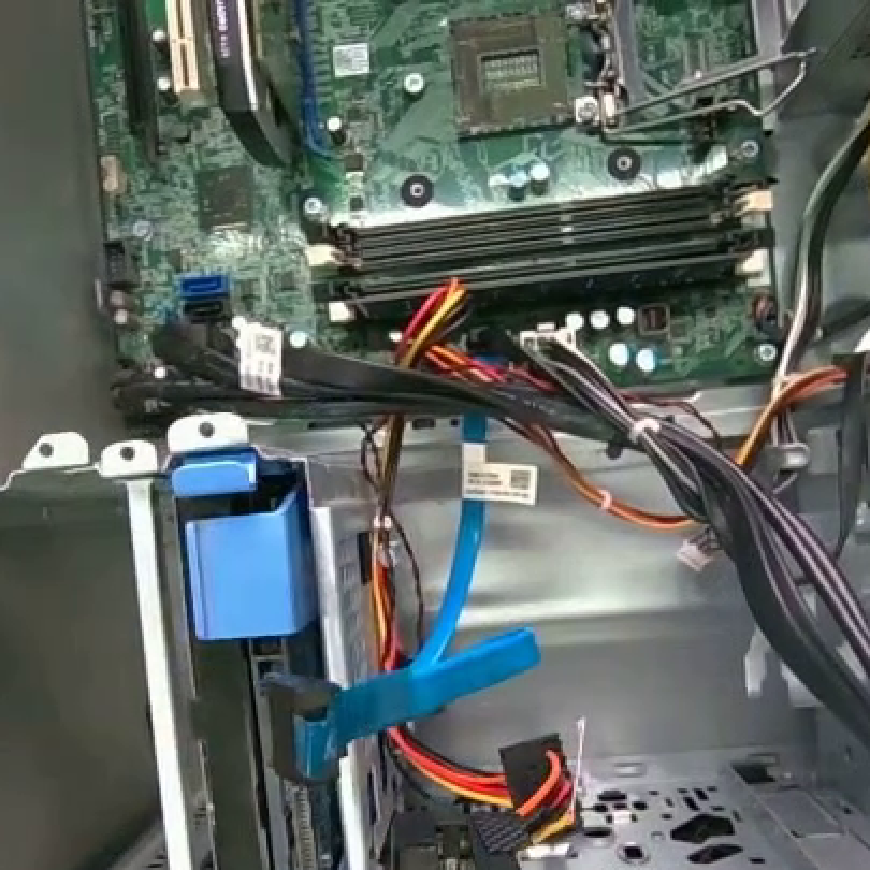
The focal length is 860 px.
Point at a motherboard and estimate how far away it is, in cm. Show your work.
Position in the image: (314, 160)
Opposite edges: (102, 193), (767, 193)
Apparent size = 767 − 102 = 665 px
Actual size ≈ 24.0 cm
Distance = focal length × actual size / apparent size = 860 × 24.0 / 665 = 31.0 cm
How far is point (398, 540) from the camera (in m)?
0.298
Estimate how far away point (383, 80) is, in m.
0.312
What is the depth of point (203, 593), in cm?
18.1
